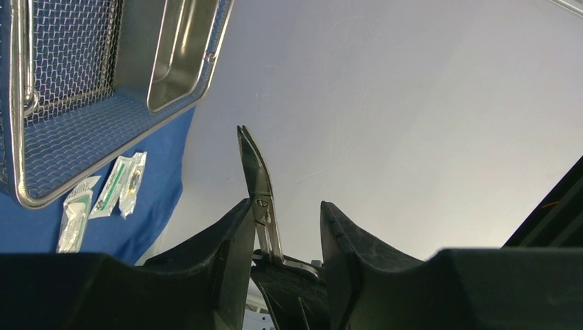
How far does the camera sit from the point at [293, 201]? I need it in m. 0.815 meters
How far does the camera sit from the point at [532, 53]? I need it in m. 0.636 meters
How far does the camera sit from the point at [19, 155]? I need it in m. 0.149 meters
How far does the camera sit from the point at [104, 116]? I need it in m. 0.293 meters
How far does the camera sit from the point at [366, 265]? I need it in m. 0.062 meters
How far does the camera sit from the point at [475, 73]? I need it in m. 0.658 meters
